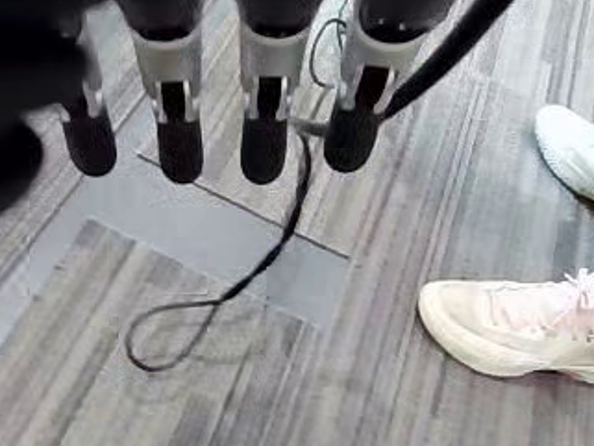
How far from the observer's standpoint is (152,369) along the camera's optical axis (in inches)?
23.19

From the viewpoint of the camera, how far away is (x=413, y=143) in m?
0.86

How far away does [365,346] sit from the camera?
67.4 centimetres

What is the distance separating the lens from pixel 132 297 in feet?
2.05

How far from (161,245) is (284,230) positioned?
0.15 metres

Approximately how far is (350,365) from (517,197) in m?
0.38

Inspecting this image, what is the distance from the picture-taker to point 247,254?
2.278 feet

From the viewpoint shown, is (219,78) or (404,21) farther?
(219,78)

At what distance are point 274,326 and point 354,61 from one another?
541 mm

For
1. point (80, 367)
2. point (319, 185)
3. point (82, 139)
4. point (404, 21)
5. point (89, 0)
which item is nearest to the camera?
point (89, 0)

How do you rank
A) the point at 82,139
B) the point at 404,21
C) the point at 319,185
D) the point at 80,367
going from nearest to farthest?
1. the point at 404,21
2. the point at 82,139
3. the point at 80,367
4. the point at 319,185

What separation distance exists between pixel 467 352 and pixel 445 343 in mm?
27

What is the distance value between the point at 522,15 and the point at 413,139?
38.7cm

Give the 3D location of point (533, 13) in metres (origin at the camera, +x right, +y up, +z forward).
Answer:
(0.404, 0.353, 1.094)

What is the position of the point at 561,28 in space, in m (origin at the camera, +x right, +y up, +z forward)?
(0.451, 0.327, 1.093)

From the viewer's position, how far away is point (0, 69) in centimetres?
6.7

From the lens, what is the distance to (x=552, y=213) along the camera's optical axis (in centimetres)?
86.2

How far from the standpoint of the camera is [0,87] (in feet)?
0.22

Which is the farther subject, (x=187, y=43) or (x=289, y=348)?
(x=289, y=348)

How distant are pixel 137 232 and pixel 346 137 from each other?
54.8cm

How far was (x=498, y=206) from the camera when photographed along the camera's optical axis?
2.758 feet

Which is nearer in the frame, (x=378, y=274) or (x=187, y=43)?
(x=187, y=43)

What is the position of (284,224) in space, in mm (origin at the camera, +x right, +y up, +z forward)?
(-17, -3, 729)
